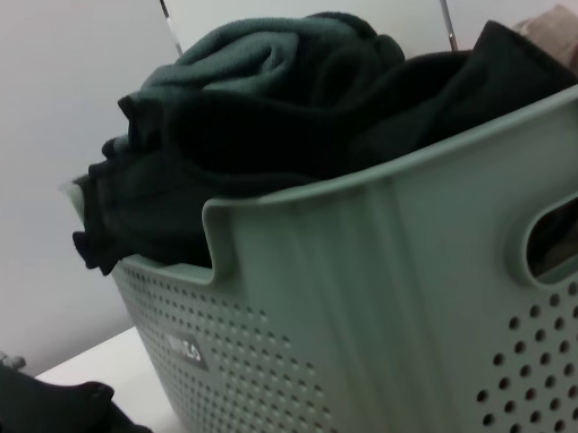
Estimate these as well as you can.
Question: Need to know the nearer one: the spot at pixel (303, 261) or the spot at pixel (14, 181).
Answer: I'd say the spot at pixel (303, 261).

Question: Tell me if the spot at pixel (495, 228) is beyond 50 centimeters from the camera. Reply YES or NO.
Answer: NO.

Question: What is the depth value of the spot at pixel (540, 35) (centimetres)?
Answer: It's 34.0 centimeters away.

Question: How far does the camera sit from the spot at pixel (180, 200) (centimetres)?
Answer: About 33.5 centimeters.

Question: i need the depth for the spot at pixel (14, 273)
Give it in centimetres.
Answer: The camera is 71.5 centimeters from the spot at pixel (14, 273).

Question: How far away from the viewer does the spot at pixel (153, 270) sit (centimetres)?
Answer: 33.8 centimeters.

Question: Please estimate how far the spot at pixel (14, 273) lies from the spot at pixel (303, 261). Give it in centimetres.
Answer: Just about 55.4 centimeters.

